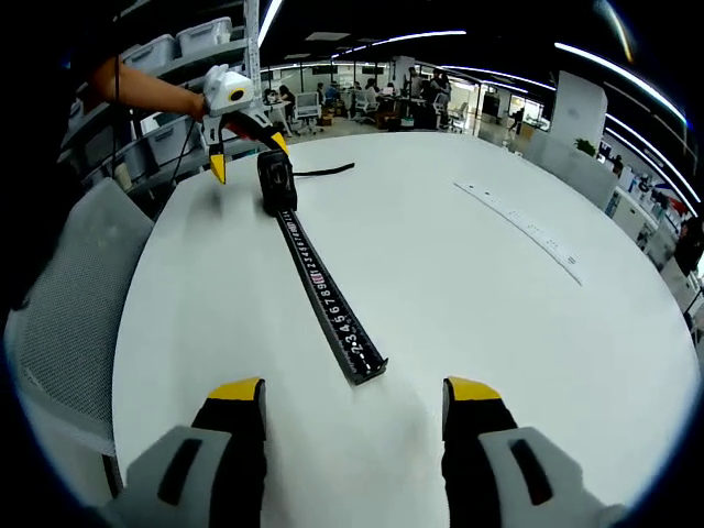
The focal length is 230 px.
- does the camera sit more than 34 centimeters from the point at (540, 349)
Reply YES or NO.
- NO
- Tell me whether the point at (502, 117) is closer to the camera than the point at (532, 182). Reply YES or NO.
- NO
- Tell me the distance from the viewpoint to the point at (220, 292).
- 21.5 centimeters
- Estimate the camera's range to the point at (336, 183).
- 38.6 centimeters
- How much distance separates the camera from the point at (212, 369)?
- 15.6 centimeters
